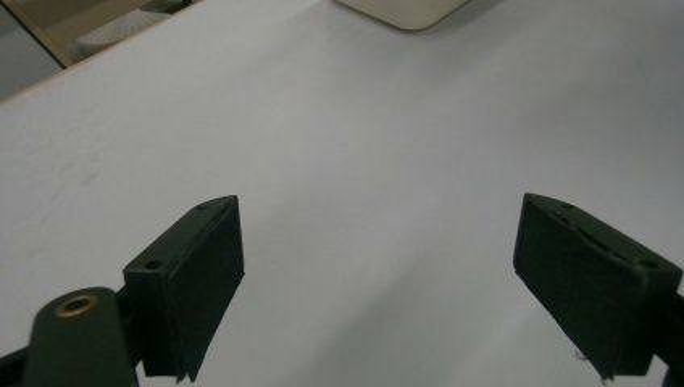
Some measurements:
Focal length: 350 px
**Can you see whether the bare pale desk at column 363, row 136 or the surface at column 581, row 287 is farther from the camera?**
bare pale desk at column 363, row 136

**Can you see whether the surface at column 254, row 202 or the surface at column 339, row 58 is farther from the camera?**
surface at column 339, row 58

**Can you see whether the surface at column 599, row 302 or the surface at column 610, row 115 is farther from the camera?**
surface at column 610, row 115

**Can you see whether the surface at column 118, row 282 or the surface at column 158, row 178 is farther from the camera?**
surface at column 158, row 178

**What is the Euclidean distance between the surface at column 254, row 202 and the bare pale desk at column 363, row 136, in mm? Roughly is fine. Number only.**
78

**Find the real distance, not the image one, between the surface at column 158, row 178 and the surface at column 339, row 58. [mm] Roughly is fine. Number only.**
159

